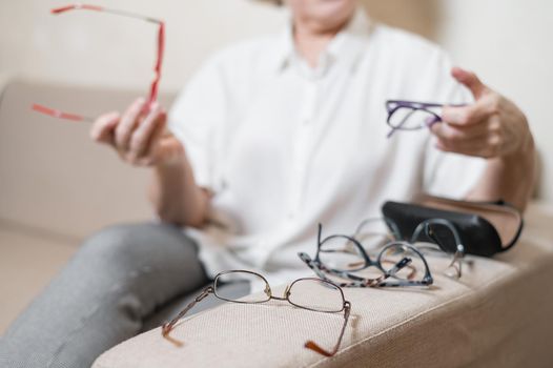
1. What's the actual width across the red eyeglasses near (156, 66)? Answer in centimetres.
14.8 centimeters
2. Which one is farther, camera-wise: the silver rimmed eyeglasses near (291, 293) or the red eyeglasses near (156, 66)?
the red eyeglasses
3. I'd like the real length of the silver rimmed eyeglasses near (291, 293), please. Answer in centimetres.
17.7 centimeters
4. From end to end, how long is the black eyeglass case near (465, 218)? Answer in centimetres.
15.7 centimeters
